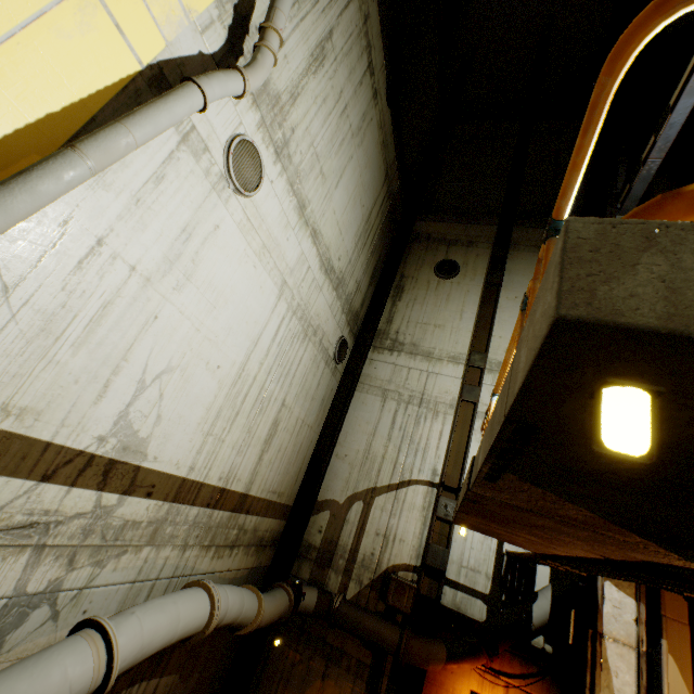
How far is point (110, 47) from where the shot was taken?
3.24m

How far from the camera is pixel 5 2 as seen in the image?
8.43ft

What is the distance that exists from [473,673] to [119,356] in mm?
8580

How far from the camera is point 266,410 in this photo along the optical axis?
6918mm

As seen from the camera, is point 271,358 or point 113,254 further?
point 271,358

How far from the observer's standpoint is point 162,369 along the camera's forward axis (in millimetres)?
4453

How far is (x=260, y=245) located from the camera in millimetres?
5797

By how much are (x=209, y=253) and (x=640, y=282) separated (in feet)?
16.5

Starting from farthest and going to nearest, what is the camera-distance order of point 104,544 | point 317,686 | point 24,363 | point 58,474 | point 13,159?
1. point 317,686
2. point 104,544
3. point 58,474
4. point 24,363
5. point 13,159

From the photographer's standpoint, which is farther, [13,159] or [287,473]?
[287,473]

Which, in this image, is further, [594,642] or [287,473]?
[287,473]

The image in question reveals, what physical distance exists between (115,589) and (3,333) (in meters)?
3.55

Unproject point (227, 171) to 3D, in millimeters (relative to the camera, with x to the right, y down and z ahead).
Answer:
(-1654, -2417, 4789)

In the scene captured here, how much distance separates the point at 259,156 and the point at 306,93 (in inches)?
76.2

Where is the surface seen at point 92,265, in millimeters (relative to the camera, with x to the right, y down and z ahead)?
(-2535, -816, 3459)

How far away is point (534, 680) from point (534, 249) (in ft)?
35.7

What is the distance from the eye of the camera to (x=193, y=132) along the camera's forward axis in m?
4.22

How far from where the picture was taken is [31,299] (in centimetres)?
306

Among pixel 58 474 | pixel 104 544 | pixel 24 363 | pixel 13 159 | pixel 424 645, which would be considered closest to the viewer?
pixel 13 159

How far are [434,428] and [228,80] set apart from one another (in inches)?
327

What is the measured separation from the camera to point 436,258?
474 inches

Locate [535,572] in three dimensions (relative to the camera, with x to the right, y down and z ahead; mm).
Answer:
(3903, 4668, 7199)

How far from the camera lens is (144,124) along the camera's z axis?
3.11m
